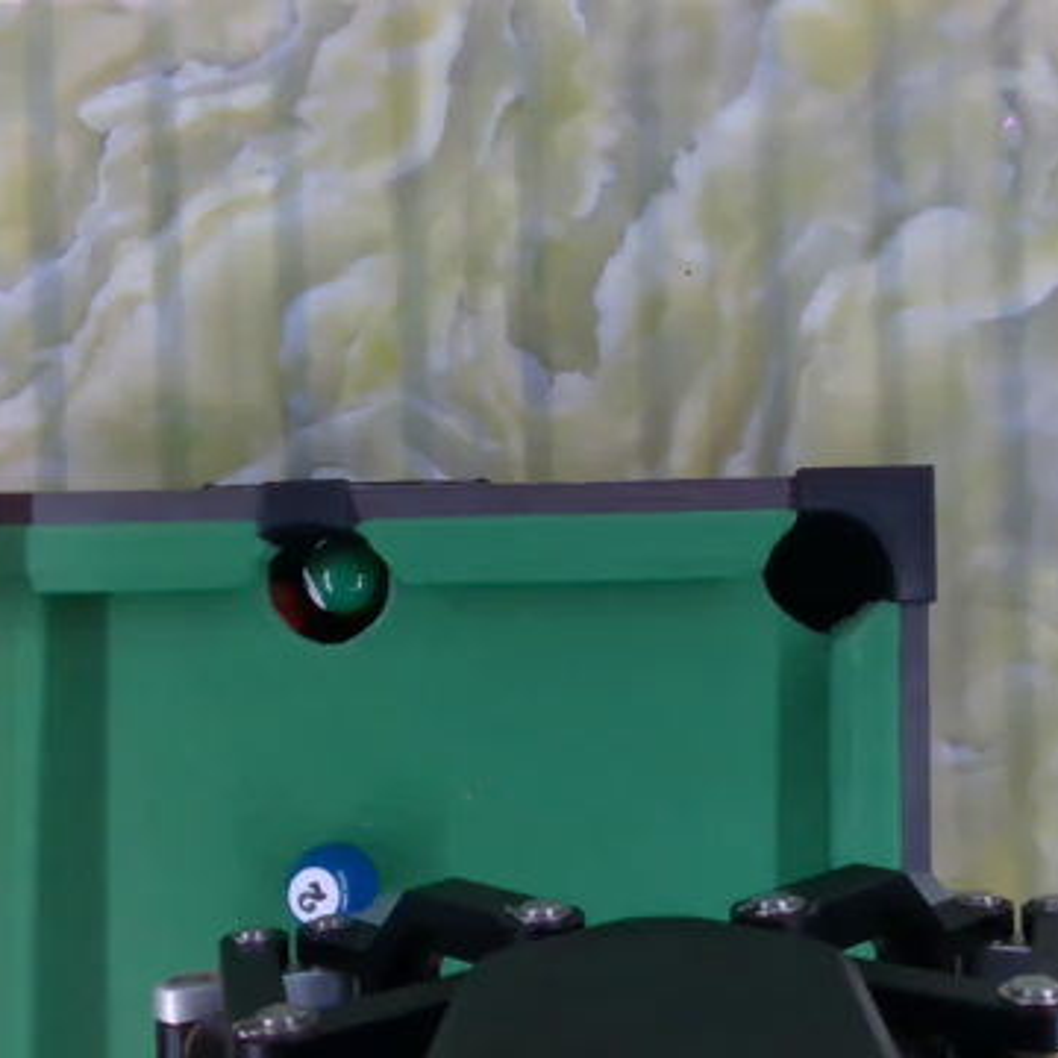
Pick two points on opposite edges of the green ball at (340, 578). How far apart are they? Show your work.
Physical size: about 2.3 cm
Edges: (304, 578), (383, 578)
Size in pixels = 383 - 304 = 79 px
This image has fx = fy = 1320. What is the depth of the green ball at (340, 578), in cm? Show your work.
Depth = focal length * physical size / size in pixels = 1320 * 2.3 / 79 = 38.4 cm
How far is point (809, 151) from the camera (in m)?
0.434
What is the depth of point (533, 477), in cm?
43.5
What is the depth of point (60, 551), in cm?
36.1
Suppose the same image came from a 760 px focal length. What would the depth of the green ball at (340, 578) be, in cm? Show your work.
Depth = focal length * physical size / size in pixels = 760 * 2.3 / 79 = 22.1 cm
